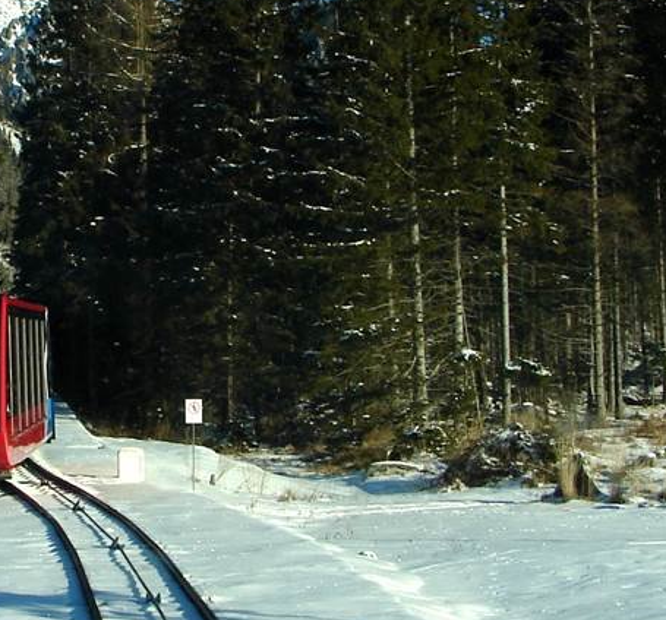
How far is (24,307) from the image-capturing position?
79.3 feet

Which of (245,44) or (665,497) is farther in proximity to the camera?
(245,44)

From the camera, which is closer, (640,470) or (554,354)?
(640,470)

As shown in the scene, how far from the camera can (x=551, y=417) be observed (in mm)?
31604

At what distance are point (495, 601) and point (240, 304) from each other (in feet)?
83.1

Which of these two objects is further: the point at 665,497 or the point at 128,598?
the point at 665,497

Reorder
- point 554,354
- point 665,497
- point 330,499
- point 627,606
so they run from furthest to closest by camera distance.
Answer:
point 554,354
point 330,499
point 665,497
point 627,606

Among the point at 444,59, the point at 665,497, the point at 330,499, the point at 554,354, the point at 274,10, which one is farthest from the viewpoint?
the point at 554,354

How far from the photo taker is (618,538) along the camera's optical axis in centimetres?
1586

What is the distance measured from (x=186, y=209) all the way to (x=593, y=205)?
1022 cm

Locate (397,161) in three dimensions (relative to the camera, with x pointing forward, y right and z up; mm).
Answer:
(31628, 1365, 3172)

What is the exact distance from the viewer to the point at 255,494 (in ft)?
82.3

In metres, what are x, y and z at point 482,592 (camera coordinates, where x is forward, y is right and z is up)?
(13.38, 1.30, -2.48)

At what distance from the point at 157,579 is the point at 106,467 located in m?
13.9

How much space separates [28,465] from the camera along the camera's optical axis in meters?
28.4

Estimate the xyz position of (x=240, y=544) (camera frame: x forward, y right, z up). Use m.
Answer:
(16.30, -1.01, -2.55)

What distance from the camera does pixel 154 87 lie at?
42.1 m

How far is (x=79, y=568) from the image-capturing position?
1385cm

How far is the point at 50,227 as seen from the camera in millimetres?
46480

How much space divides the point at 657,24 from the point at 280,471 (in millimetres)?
17900

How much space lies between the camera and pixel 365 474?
1137 inches

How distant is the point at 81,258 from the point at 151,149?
13.9ft

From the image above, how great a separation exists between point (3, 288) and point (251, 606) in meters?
54.7
